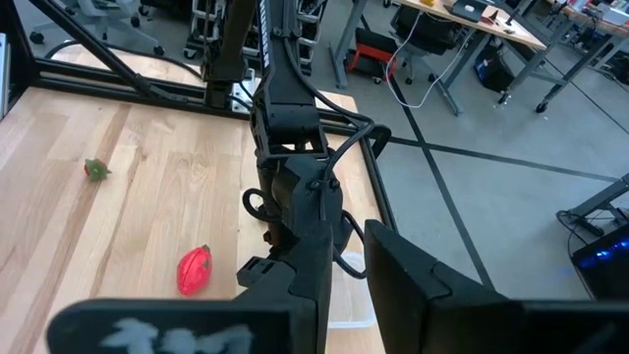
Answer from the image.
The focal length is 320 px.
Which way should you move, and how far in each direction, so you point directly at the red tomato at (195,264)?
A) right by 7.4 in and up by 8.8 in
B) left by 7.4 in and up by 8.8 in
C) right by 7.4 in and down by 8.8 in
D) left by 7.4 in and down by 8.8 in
D
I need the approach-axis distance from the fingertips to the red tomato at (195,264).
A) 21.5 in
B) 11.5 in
B
